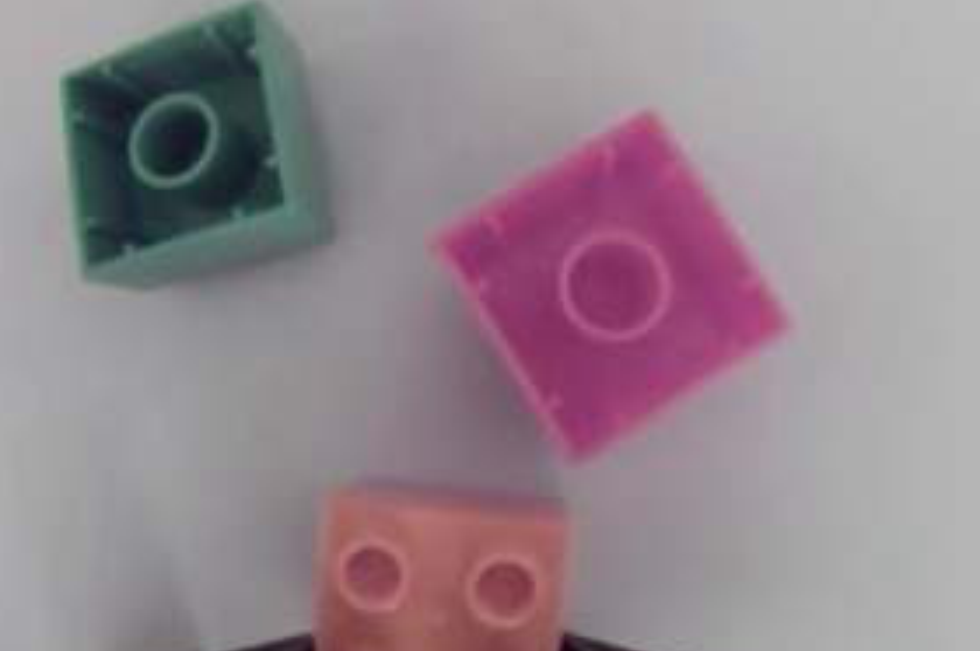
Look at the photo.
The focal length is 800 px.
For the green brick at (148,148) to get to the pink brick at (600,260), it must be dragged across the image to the right.
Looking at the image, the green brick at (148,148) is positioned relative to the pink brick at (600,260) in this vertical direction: up.
